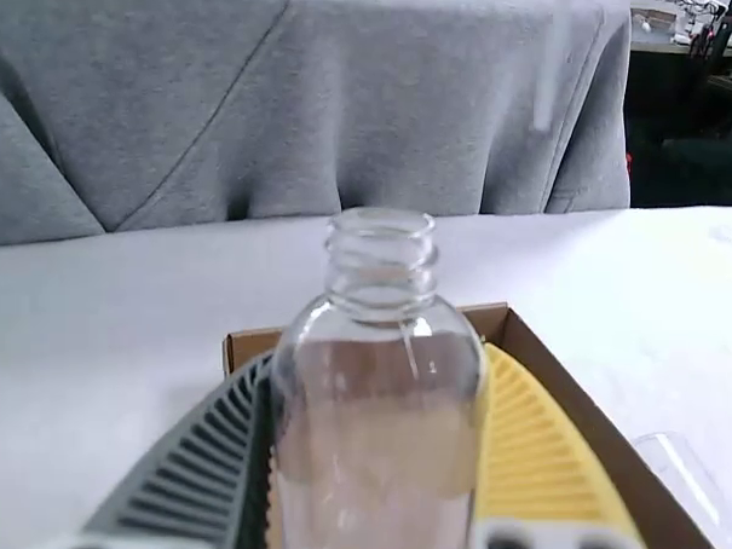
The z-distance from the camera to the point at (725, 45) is 164.9 centimeters.
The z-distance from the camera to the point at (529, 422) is 10.1 centimeters.
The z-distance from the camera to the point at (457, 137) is 45.1 centimeters.
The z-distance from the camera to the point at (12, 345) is 34.0 centimeters.
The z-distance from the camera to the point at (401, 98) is 41.8 centimeters.
